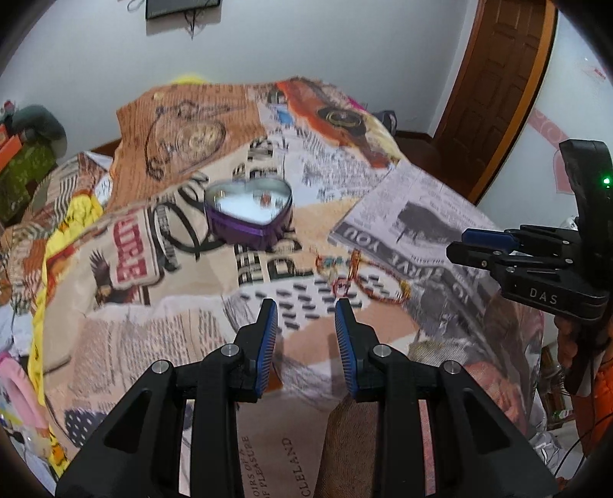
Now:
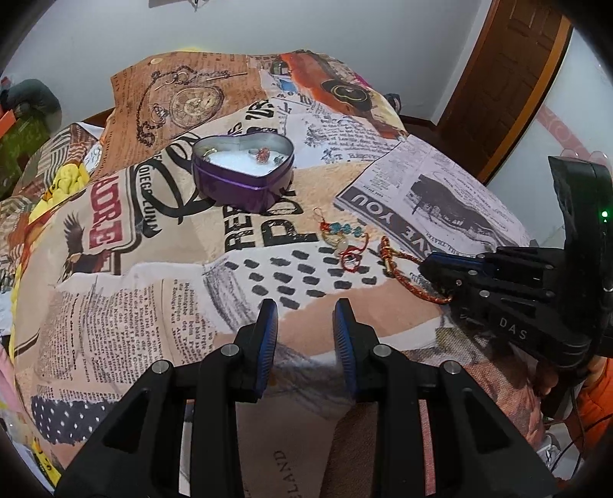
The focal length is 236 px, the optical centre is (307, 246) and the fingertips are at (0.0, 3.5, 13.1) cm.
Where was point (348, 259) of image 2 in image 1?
[338, 287]
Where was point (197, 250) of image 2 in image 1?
[215, 285]
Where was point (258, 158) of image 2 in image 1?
[261, 202]
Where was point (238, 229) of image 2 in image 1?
[248, 266]
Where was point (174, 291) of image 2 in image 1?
[200, 319]
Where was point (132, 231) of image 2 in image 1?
[155, 267]
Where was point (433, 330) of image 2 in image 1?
[407, 344]
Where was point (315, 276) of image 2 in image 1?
[312, 303]
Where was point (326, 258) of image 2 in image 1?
[320, 289]
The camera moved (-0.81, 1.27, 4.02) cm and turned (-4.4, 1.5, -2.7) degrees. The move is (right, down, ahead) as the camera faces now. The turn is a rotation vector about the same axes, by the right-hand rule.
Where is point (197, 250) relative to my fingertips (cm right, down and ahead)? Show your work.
Same point in image 1: (215, 285)
Lens distortion: too large to triangulate
Depth by eye ≈ 17.1 cm
Right of the camera ≈ -8.6 cm
Down from the camera ≈ 0.3 cm
Offset = (right, down, depth) - fingertips = (-8.6, 0.3, 17.1) - (0.0, 3.5, 13.1) = (-8.6, -3.2, 4.0) cm
Would closing now pinch that exact spot? no
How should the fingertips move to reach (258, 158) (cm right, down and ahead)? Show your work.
Same point in image 1: (261, 202)
Lens distortion: too large to triangulate
Depth by eye ≈ 20.8 cm
Right of the camera ≈ -4.6 cm
Down from the camera ≈ -8.3 cm
Offset = (right, down, depth) - fingertips = (-4.6, -8.3, 20.8) - (0.0, 3.5, 13.1) = (-4.6, -11.8, 7.7) cm
Would closing now pinch that exact spot? no
